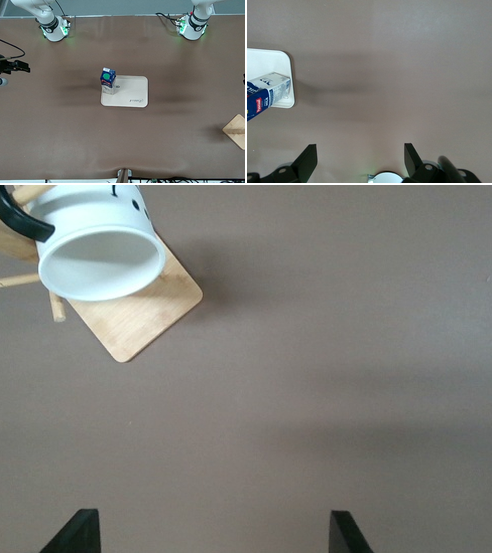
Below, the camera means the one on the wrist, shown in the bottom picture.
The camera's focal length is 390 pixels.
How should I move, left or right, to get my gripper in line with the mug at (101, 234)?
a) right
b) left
b) left
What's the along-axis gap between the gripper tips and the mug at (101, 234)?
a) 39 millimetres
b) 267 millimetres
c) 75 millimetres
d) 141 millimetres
d) 141 millimetres
